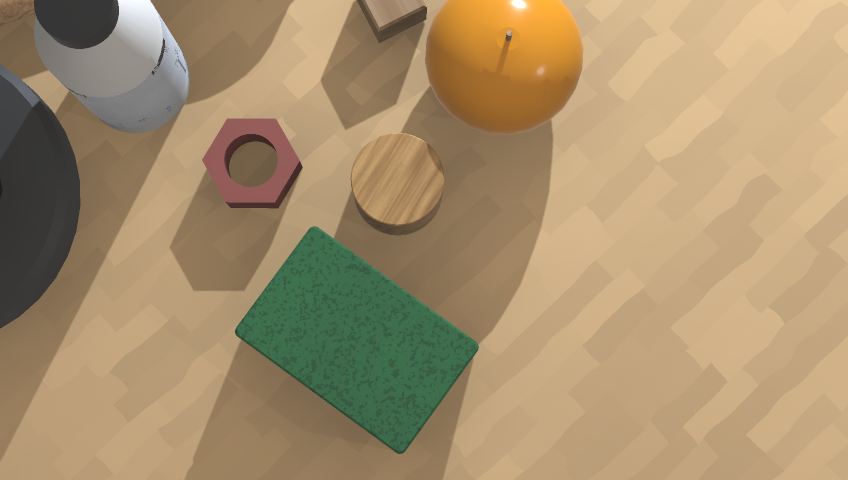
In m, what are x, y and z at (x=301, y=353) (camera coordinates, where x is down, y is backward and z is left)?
(0.050, -0.699, 0.054)

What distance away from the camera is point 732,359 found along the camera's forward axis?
73.6cm

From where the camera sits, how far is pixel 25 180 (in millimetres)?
707

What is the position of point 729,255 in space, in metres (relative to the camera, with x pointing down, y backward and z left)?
(0.007, -0.742, -0.142)

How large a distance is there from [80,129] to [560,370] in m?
0.250

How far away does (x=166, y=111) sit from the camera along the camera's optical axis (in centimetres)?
72.7

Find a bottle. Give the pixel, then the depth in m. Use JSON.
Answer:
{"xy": [114, 60], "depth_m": 0.635}

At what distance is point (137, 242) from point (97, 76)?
12.0 cm

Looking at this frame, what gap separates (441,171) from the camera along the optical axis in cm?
70.5

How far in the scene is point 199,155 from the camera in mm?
745

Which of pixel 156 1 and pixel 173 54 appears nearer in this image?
pixel 173 54

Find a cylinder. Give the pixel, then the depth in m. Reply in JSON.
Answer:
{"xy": [397, 183], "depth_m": 0.704}

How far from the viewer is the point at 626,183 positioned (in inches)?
29.33

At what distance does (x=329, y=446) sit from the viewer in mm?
730

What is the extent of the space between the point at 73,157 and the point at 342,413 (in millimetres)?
174

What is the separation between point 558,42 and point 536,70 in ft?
0.054

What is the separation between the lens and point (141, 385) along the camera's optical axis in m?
0.733

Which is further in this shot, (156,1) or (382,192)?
(156,1)
